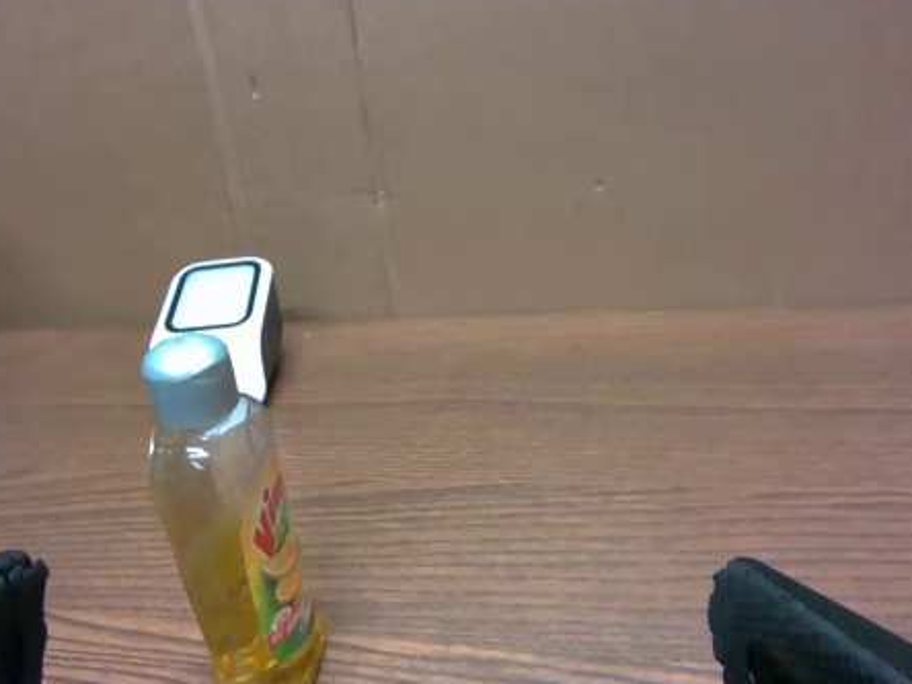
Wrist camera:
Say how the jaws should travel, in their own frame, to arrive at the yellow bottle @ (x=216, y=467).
left: 2.5 inches, down: 2.7 inches, forward: 5.0 inches
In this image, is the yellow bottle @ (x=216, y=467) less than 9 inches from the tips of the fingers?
yep
